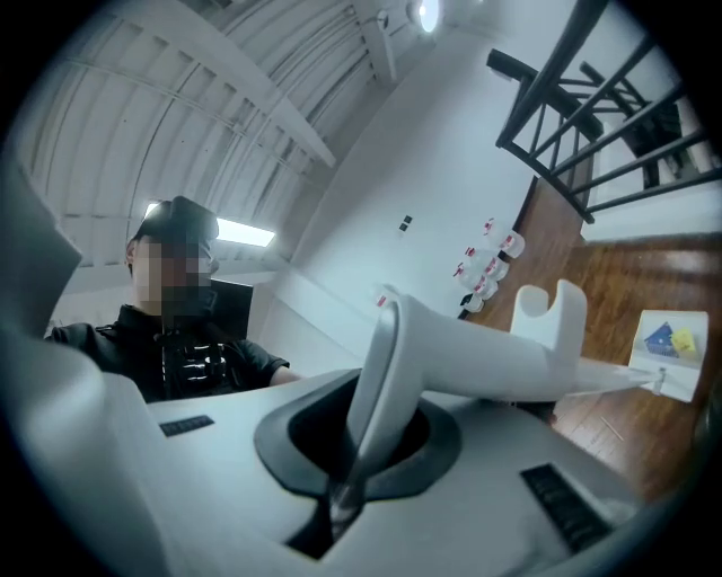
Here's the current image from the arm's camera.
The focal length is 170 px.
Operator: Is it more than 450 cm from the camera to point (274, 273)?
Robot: no
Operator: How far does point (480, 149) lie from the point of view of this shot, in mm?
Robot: 1666 mm from the camera.
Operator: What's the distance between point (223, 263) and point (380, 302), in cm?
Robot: Estimated: 199.0 cm.
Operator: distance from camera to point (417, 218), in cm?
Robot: Close to 204.2 cm.
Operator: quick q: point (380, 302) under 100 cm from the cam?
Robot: no
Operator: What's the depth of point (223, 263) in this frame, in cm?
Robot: Somewhere near 174.0 cm.
